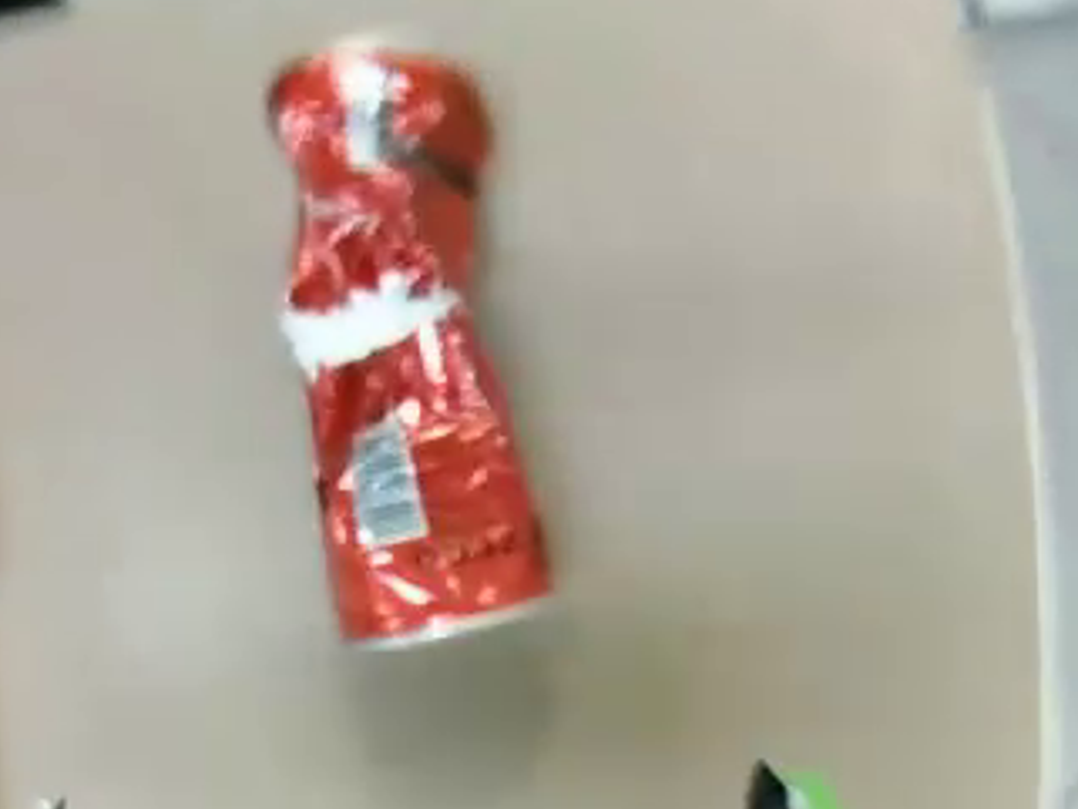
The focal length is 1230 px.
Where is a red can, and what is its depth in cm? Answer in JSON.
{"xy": [428, 518], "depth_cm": 25.6}
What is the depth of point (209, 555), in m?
0.311
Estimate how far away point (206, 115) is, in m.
0.306
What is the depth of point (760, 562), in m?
0.299
